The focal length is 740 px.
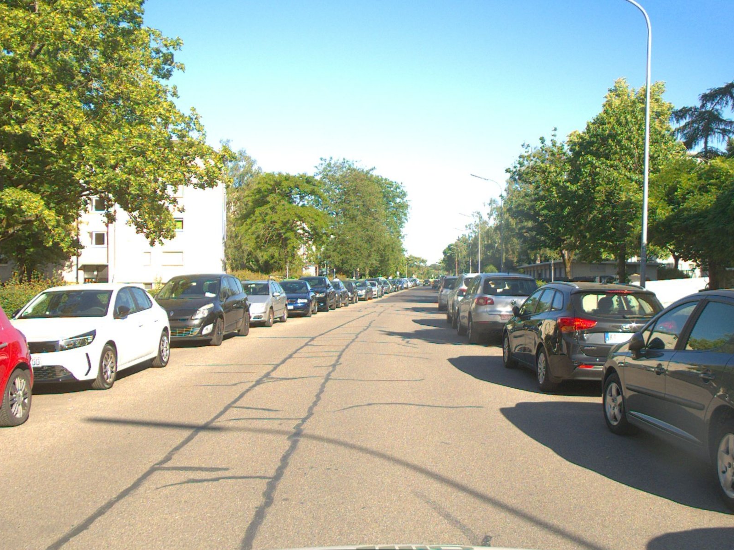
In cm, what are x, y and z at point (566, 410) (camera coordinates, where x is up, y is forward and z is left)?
(-159, 907, -244)

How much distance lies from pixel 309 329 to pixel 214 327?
6.66 m

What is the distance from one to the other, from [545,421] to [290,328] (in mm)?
15832

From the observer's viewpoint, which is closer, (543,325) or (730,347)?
(730,347)

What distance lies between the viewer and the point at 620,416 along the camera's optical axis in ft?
25.1

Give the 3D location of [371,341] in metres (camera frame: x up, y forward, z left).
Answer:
(-1.54, 18.00, -0.11)

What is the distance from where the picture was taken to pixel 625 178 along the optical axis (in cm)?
2422

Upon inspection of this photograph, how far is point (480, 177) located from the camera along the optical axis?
5569 centimetres

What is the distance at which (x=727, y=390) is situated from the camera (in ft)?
17.0

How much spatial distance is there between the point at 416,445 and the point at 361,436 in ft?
2.17

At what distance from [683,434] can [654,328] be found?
4.06 feet

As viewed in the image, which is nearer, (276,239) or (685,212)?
(685,212)

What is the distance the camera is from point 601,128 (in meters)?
26.7

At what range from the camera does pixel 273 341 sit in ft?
61.2

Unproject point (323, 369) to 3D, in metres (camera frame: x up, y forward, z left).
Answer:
(-1.53, 12.61, 0.74)

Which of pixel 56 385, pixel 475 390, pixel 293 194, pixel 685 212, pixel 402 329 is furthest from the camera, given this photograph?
pixel 293 194

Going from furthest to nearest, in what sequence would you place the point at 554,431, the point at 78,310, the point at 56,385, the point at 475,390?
the point at 78,310, the point at 475,390, the point at 56,385, the point at 554,431

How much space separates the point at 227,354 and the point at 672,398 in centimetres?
1100

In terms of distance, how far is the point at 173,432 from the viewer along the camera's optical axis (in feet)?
25.4

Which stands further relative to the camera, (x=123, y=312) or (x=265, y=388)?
(x=123, y=312)

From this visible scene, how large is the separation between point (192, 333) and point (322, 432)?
31.7ft

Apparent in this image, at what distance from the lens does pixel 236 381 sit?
1152 cm

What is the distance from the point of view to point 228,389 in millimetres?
10616
